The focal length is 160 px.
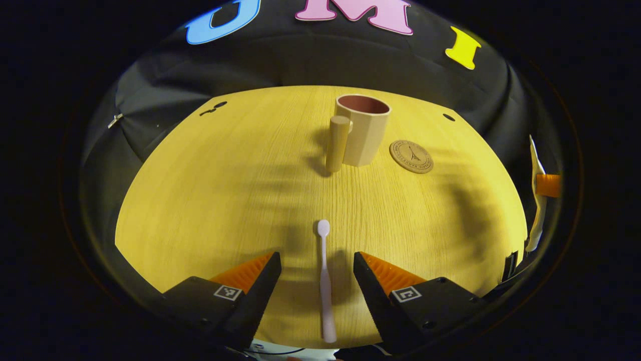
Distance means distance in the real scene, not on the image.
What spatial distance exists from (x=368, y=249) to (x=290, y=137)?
0.247 m

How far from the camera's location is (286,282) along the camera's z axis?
0.459 ft

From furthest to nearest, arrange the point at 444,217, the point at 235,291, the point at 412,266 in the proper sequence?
1. the point at 444,217
2. the point at 412,266
3. the point at 235,291

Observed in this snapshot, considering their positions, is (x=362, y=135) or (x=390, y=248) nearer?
(x=390, y=248)

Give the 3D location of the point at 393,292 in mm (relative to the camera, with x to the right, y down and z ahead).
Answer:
(43, 73, 67)

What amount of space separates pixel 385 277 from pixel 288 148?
0.817 feet

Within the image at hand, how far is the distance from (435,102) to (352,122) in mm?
599

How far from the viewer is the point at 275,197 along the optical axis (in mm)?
206

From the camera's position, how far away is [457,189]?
21.4 cm

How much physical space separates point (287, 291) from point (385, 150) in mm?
284

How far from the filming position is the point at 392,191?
21.4 centimetres

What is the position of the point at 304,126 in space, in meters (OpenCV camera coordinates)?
(-0.032, -0.133, 0.309)

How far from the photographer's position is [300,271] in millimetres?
149

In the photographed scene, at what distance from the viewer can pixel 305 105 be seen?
0.376m

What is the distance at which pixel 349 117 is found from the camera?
178mm

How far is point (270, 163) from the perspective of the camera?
24.4 cm

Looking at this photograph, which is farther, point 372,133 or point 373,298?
point 372,133
